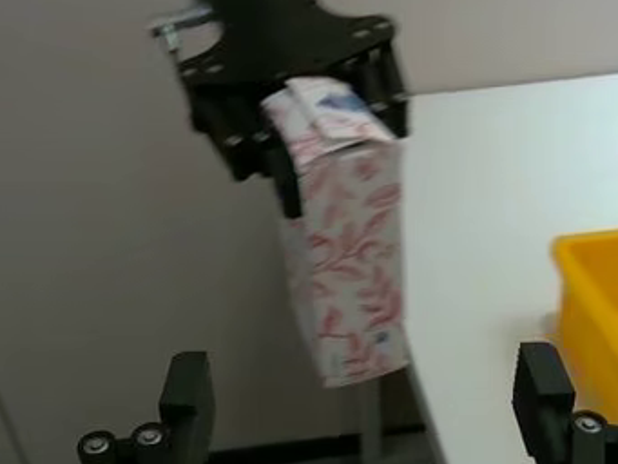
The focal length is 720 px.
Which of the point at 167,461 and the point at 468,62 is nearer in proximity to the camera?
the point at 167,461

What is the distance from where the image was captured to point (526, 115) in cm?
85.6

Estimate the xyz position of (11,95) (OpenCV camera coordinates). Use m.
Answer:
(-0.352, -0.161, 0.870)

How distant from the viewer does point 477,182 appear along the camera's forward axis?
723 mm

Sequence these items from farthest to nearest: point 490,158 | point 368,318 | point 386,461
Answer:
point 386,461 → point 490,158 → point 368,318

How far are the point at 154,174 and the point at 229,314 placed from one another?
0.805ft

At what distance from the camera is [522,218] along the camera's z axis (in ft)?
2.131

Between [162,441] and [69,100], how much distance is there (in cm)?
79.8

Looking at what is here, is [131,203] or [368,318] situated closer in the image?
[368,318]

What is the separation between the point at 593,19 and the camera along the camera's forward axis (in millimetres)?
908

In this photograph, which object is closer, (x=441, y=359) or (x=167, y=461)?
(x=167, y=461)

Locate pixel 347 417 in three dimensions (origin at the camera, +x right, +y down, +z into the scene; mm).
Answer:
(65, 316, 1190)

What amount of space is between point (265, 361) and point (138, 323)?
20.3 cm

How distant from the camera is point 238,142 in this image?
270 millimetres

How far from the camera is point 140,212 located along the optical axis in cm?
96.0

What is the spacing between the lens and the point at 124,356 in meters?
1.084

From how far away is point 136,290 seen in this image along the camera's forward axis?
1025 millimetres

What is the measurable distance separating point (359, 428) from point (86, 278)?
523 mm

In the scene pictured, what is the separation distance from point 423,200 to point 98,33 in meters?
0.426

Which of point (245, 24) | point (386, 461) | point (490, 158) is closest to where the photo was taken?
point (245, 24)

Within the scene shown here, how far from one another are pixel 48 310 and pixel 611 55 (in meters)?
0.850

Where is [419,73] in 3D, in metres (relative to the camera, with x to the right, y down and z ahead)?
(0.142, -0.202, 0.923)

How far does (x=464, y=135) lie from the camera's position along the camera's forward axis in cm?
83.3
